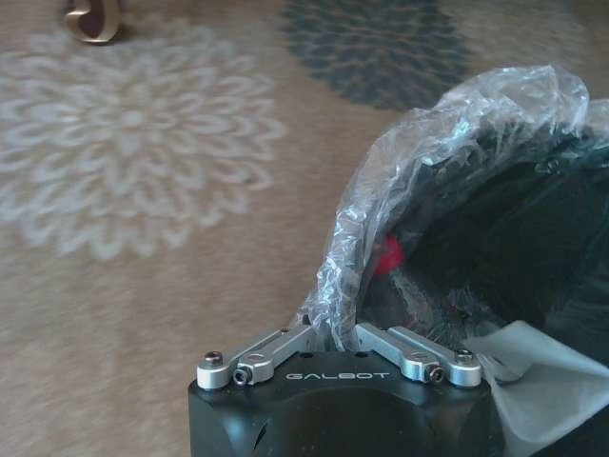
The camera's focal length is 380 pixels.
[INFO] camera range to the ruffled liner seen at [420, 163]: 16.2 cm.
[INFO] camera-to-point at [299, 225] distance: 54.4 cm.
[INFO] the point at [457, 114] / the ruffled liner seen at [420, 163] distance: 3.1 cm.
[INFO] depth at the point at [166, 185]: 53.3 cm.
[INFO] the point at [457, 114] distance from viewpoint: 16.9 cm.
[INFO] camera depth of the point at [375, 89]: 67.1 cm.
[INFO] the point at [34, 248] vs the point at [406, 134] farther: The point at [34, 248].
